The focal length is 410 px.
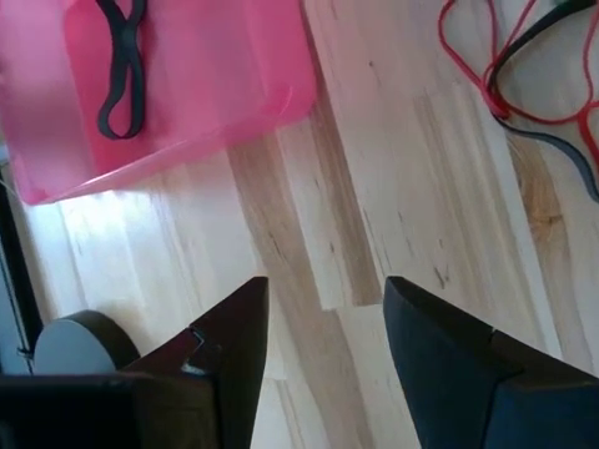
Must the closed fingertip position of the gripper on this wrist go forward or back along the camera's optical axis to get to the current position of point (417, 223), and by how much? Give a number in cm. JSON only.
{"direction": "forward", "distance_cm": 12.5}

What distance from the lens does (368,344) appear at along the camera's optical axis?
0.848 feet

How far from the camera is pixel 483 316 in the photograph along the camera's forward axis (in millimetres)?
223

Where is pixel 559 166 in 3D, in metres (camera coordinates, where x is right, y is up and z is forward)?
(0.127, 0.028, 0.197)

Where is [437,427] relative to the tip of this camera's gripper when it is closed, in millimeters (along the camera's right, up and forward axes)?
(17, -19, -33)

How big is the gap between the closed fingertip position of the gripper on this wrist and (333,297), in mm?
161

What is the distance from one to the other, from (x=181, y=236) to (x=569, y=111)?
27.1 cm

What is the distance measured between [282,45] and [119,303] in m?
0.28

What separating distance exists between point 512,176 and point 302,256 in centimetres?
13.5

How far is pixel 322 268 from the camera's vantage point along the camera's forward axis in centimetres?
26.9

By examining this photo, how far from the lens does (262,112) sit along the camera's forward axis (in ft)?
0.68

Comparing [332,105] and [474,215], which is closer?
[474,215]

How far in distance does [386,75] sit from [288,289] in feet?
0.50

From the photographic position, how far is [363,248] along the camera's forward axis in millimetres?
253

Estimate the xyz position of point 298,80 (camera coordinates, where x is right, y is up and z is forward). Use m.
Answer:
(0.000, 0.080, 0.224)

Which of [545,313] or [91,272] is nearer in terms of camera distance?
[545,313]

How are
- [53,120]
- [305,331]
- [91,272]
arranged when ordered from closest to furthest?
[305,331]
[53,120]
[91,272]

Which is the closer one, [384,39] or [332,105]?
[384,39]

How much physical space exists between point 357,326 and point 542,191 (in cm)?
13.2

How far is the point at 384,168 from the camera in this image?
0.24m

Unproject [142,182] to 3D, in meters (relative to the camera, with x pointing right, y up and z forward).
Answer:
(-0.134, 0.036, 0.344)

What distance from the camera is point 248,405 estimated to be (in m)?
0.08

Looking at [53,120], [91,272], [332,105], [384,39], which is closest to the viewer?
[384,39]

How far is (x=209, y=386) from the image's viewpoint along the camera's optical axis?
0.06 metres

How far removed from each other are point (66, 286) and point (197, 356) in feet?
1.40

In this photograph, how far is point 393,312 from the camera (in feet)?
0.32

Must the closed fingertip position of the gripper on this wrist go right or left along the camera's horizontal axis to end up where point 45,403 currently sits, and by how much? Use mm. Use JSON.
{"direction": "left", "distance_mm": 31}
